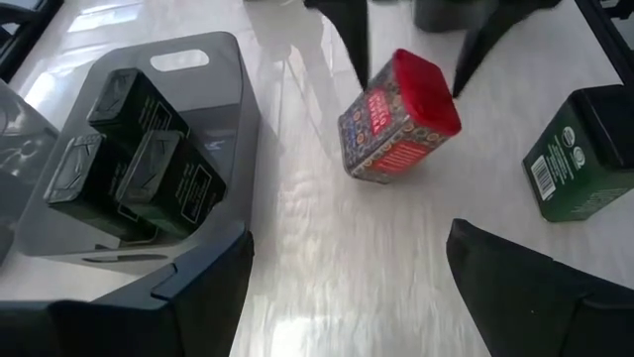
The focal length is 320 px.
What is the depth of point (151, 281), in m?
0.065
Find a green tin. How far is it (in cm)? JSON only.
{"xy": [580, 149], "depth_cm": 19.4}
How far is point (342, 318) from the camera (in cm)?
23.6
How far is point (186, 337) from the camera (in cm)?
6.3
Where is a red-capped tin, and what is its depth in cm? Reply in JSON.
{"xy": [401, 123], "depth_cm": 20.1}
